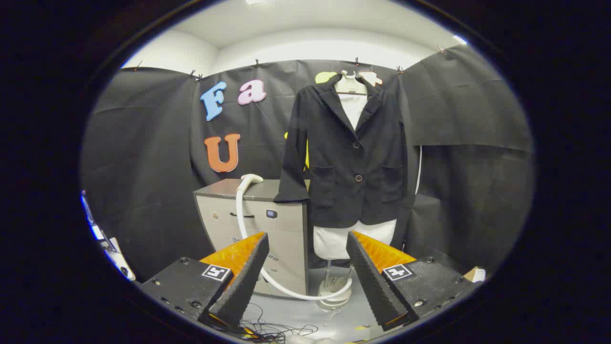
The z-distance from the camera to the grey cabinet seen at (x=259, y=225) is 564 millimeters.
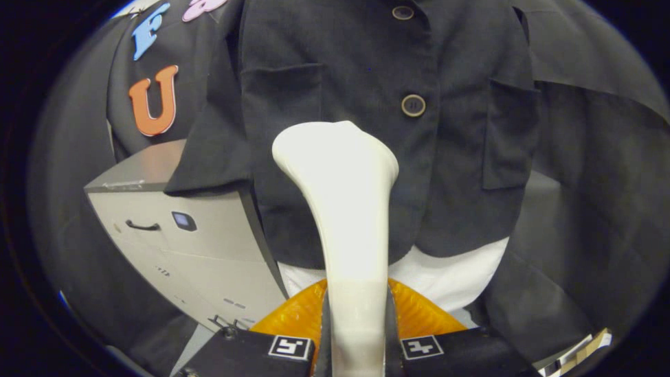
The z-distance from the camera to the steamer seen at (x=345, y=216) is 125 millimeters.
